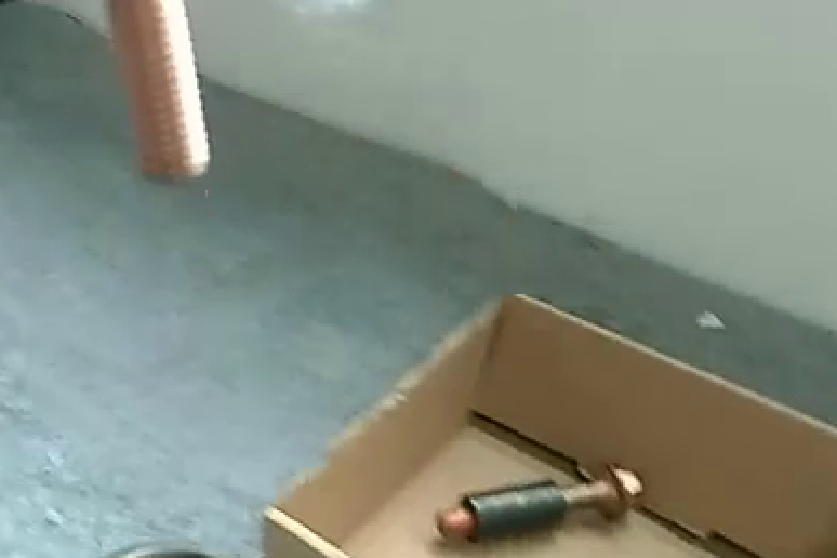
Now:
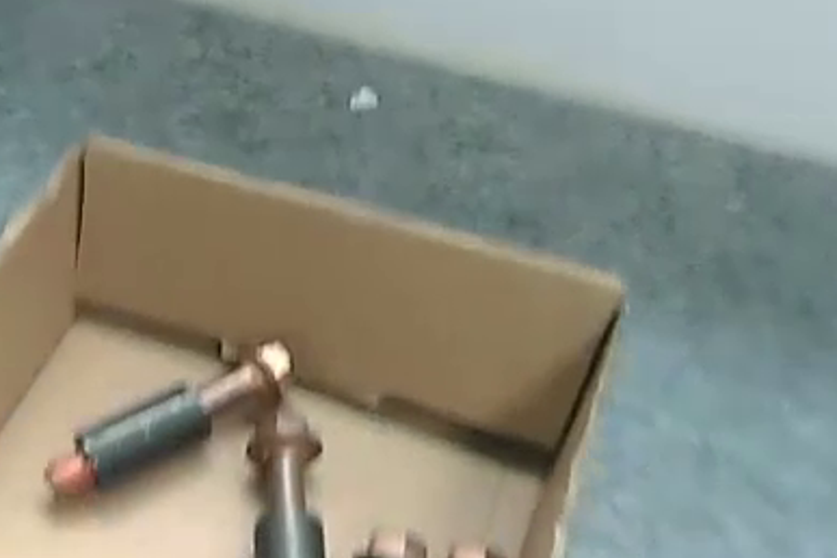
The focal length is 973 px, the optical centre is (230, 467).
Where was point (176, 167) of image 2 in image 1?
[586, 329]
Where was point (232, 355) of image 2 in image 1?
[586, 474]
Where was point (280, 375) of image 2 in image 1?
[633, 492]
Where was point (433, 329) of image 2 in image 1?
[767, 482]
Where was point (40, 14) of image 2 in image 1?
[466, 219]
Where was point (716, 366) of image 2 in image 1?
out of view
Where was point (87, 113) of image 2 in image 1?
[494, 291]
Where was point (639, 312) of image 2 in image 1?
out of view
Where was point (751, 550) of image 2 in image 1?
out of view
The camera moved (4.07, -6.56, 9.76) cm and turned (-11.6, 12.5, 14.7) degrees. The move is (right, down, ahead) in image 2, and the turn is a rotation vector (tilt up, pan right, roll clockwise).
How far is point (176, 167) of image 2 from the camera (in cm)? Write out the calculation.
Match in image 1: (586, 329)
Lens distortion: small
Corrected for the turn = (586, 329) rotated by (11.6, -12.5, -14.7) degrees = (303, 72)
Shift in x = 303 - 176 = 127 px
Pixels from centre = 303 - 230 = 73 px
Depth = (focal length * move right - pixels from centre * move ahead) / shift = (973 * 4.07 - 73 * 9.76) / 127 = (3960.11 - 712.48) / 127 = 3247.63 / 127 = 25.6 cm
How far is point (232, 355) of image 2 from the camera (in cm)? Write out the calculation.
Match in image 1: (586, 474)
Lens distortion: small
Corrected for the turn = (586, 474) rotated by (11.6, -12.5, -14.7) degrees = (333, 218)
Shift in y = 218 - 355 = -137 px
Pixels from centre = 218 - 467 = -249 px
Depth = (focal length * move down - pixels from centre * move ahead) / shift = (973 * (-6.56) - (-249) * 9.76) / (-137) = (-6382.88 - (-2430.24)) / (-137) = -3952.64 / (-137) = 28.9 cm
